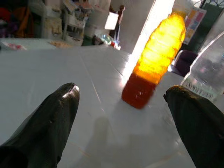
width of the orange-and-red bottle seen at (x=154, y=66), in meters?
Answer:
0.053 meters
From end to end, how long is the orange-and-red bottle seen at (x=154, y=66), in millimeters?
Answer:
183 millimeters
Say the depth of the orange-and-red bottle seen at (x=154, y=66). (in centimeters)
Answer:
24.9 centimeters
